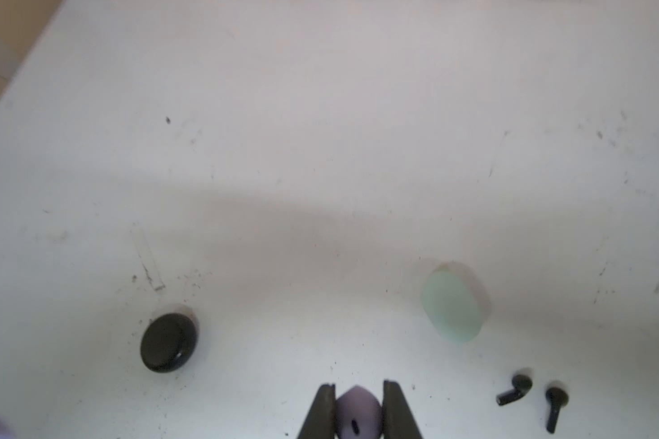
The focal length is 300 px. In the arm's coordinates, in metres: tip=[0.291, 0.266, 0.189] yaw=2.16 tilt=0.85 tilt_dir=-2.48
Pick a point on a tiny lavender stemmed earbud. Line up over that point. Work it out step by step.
Tiny lavender stemmed earbud: at (357, 422)
Spot straight below the gripper: (355, 400)
Error right in the picture ~ 0.002 m
Error up in the picture ~ -0.002 m
Picture right, in the arm's axes = (cos(yaw), sin(yaw)) = (cos(2.16), sin(2.16)) = (-0.556, 0.831)
Picture up, in the arm's axes = (-sin(yaw), cos(yaw)) = (-0.831, -0.556)
Move = error right * picture right + error up * picture up = 0.002 * (-0.556, 0.831) + (-0.002) * (-0.831, -0.556) = (0.001, 0.003) m
Goal = tip + move = (0.291, 0.266) + (0.001, 0.003) = (0.292, 0.269) m
Length of the move = sqrt(0.001**2 + 0.003**2) = 0.003 m
Lined up already (within 0.02 m)? 0.003 < 0.02, so yes
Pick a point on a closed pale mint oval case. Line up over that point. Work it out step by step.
Closed pale mint oval case: at (453, 305)
Spot straight below the gripper: (355, 400)
Error right in the picture ~ 0.072 m
Error up in the picture ~ 0.050 m
Picture right, in the arm's axes = (cos(yaw), sin(yaw)) = (cos(2.16), sin(2.16)) = (-0.556, 0.831)
Picture up, in the arm's axes = (-sin(yaw), cos(yaw)) = (-0.831, -0.556)
Move = error right * picture right + error up * picture up = 0.072 * (-0.556, 0.831) + 0.050 * (-0.831, -0.556) = (-0.082, 0.032) m
Goal = tip + move = (0.291, 0.266) + (-0.082, 0.032) = (0.209, 0.298) m
Length of the move = sqrt((-0.082)**2 + 0.032**2) = 0.088 m
Lined up already (within 0.02 m)? 0.088 >= 0.02, so no
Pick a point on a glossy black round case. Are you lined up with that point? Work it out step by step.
Glossy black round case: at (168, 342)
Spot straight below the gripper: (355, 400)
Error right in the picture ~ -0.184 m
Error up in the picture ~ 0.024 m
Picture right, in the arm's axes = (cos(yaw), sin(yaw)) = (cos(2.16), sin(2.16)) = (-0.556, 0.831)
Picture up, in the arm's axes = (-sin(yaw), cos(yaw)) = (-0.831, -0.556)
Move = error right * picture right + error up * picture up = -0.184 * (-0.556, 0.831) + 0.024 * (-0.831, -0.556) = (0.082, -0.166) m
Goal = tip + move = (0.291, 0.266) + (0.082, -0.166) = (0.373, 0.100) m
Length of the move = sqrt(0.082**2 + (-0.166)**2) = 0.185 m
Lined up (within 0.02 m)? 0.185 >= 0.02, so no
